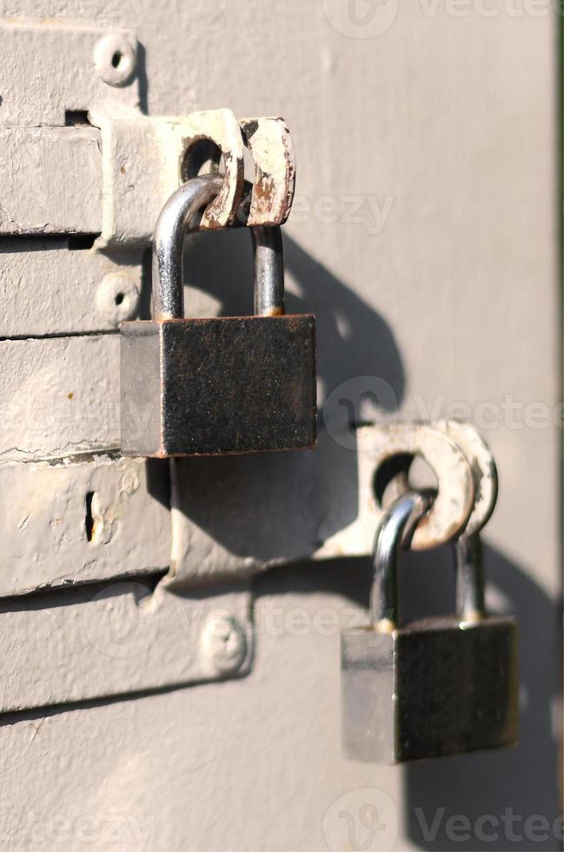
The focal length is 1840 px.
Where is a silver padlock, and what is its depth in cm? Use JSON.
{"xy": [427, 664], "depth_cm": 55.6}
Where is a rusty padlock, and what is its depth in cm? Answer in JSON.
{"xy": [216, 358], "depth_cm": 51.1}
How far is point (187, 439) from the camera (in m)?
0.504
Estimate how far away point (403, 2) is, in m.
0.590
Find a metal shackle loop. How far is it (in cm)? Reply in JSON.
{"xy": [175, 242], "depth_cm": 51.2}
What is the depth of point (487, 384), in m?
0.618
